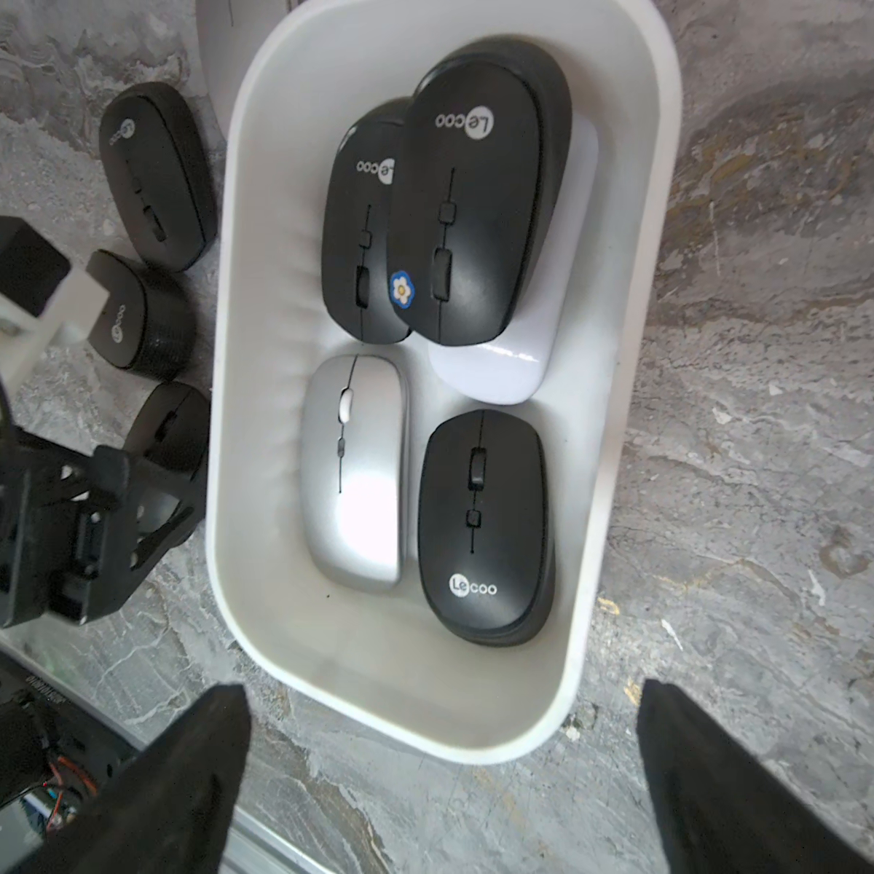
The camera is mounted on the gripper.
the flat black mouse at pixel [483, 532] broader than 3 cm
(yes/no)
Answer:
Yes.
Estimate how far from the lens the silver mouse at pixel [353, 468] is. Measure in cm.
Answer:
22.6 cm.
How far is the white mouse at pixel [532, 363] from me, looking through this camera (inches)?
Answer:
7.9 in.
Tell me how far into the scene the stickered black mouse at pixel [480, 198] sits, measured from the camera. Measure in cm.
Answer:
16.4 cm.
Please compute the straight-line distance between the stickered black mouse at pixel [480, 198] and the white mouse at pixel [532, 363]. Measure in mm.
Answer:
64 mm.
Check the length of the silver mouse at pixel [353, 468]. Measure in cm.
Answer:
10.4 cm.
